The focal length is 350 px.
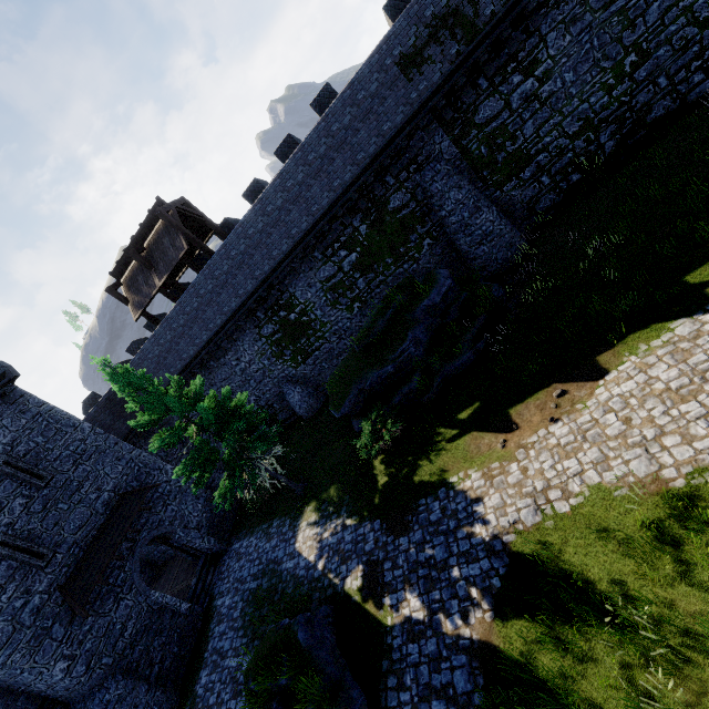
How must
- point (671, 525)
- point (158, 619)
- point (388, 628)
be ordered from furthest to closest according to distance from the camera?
point (158, 619) → point (388, 628) → point (671, 525)

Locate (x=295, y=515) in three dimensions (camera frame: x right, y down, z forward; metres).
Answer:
(-2.83, 7.69, 16.92)

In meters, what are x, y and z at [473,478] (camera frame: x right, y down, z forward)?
(3.67, 3.81, 10.93)

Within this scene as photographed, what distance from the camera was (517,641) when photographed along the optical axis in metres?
7.64

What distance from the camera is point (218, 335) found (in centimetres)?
2083

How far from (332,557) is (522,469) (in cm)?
776

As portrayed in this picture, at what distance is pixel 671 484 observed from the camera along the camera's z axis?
24.0ft

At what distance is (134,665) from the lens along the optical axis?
595 inches

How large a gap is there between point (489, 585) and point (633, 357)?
709cm

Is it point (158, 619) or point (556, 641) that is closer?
point (556, 641)

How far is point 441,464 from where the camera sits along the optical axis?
40.3 feet

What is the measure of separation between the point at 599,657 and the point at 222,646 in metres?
14.8

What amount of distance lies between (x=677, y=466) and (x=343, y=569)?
10128 millimetres

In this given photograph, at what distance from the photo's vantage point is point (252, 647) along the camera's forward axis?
1373 cm

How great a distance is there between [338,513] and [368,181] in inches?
570

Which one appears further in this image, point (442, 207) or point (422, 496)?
point (442, 207)

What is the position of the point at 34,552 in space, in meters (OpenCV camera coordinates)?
(-13.54, 8.38, 15.02)

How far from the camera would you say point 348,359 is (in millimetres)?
17938

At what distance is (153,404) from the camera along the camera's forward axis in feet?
45.9

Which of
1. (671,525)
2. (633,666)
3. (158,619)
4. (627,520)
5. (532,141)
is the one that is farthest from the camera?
(158,619)

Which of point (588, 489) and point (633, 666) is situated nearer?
point (633, 666)

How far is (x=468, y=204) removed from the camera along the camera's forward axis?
51.8 feet

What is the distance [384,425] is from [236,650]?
35.3 ft
